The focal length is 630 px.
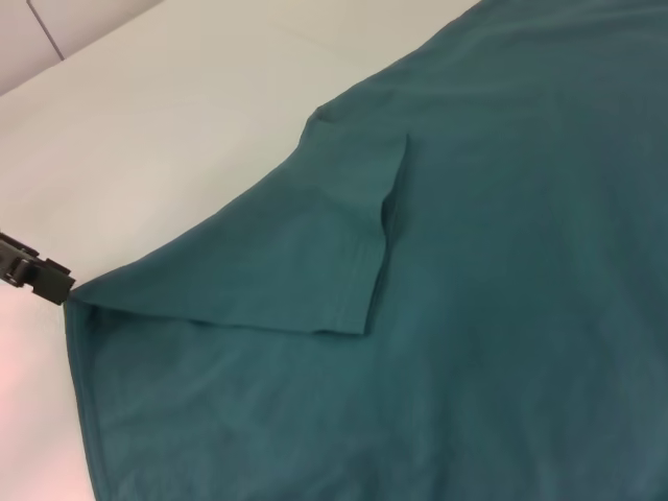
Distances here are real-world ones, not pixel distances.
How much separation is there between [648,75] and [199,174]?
347 mm

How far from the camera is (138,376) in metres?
0.390

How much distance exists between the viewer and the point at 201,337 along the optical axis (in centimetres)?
39.8

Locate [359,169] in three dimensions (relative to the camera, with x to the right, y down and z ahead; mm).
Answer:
(14, -61, 470)

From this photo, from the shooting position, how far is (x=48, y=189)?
0.544 metres

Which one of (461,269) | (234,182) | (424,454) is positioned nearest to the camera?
(424,454)

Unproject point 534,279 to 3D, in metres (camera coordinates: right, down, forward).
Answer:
(0.114, 0.016, 0.371)

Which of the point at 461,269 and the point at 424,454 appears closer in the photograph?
the point at 424,454

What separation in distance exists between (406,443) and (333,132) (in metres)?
0.271

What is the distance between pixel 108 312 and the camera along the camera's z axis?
0.430m

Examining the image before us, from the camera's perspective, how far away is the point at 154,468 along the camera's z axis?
34.4 centimetres

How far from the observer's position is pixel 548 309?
0.355 meters

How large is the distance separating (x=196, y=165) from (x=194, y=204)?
0.157 feet

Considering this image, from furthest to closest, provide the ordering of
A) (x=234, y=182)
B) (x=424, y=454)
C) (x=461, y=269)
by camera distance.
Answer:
(x=234, y=182)
(x=461, y=269)
(x=424, y=454)

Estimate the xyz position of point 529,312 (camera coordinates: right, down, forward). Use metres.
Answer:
(0.106, 0.034, 0.357)

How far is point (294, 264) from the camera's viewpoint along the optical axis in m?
0.421

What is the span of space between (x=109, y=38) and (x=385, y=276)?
49.9cm

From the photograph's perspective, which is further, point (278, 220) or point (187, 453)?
point (278, 220)

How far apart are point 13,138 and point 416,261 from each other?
437mm

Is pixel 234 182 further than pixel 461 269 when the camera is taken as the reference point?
Yes

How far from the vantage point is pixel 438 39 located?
0.560 m

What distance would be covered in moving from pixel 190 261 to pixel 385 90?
0.219 meters

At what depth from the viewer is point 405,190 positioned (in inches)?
17.54
